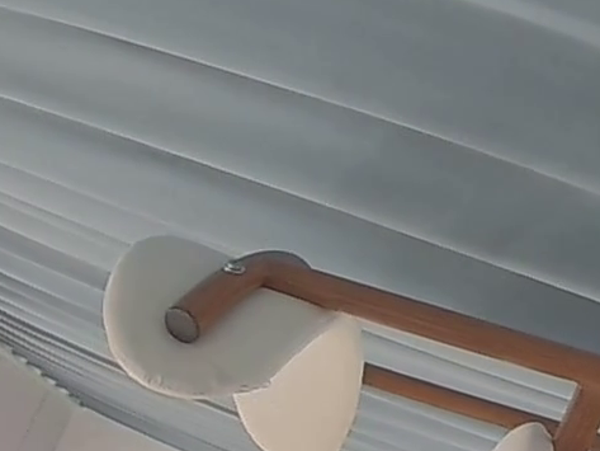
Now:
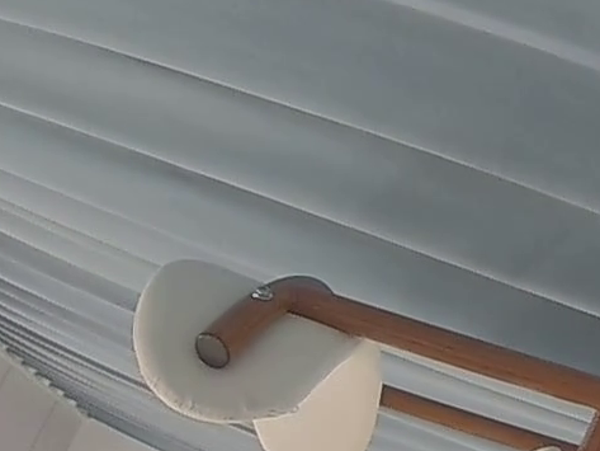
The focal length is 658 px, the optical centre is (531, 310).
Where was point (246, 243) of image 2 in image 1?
[225, 223]
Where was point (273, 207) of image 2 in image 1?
[253, 187]
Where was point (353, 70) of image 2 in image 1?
[329, 43]
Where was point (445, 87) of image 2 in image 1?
[423, 58]
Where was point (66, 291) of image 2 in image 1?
[52, 278]
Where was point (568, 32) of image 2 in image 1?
out of view
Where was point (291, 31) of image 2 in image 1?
[266, 4]
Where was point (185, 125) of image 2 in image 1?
[164, 104]
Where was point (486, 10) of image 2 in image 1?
out of view
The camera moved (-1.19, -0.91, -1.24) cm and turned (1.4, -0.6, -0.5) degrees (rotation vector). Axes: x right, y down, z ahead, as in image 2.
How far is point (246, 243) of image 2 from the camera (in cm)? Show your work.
Match in image 1: (225, 223)
Lens distortion: too large to triangulate
Estimated depth ≈ 92.4 cm
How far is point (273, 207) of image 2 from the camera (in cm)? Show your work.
Match in image 1: (253, 187)
Lens distortion: too large to triangulate
Estimated depth ≈ 87.8 cm
